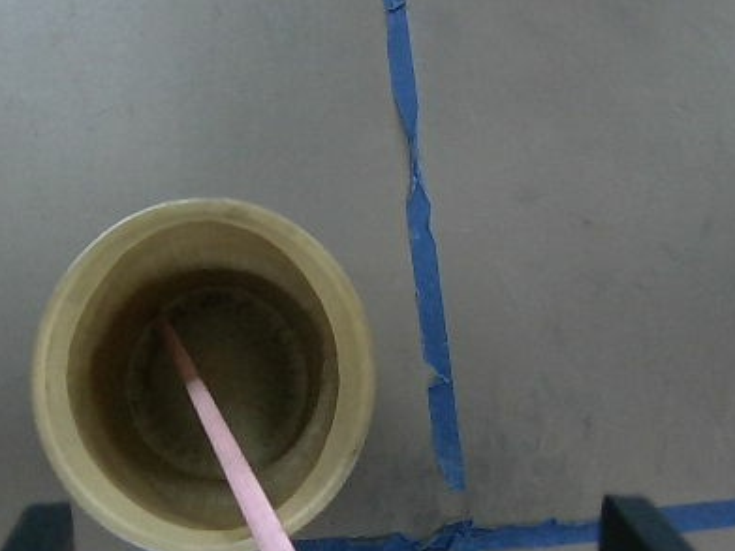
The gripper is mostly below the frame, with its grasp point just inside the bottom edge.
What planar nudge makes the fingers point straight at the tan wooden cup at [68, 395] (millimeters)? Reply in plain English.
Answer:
The horizontal and vertical correction to target the tan wooden cup is 61 millimeters left and 8 millimeters up.
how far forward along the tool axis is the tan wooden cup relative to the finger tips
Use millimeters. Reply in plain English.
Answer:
In the pointing direction, the distance still to close between the jaws and the tan wooden cup is 55 millimeters.
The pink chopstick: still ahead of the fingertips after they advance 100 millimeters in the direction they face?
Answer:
No
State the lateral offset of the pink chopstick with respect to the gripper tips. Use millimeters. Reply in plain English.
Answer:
For the fingers to line up with the pink chopstick, the hand should shift 23 millimeters left.
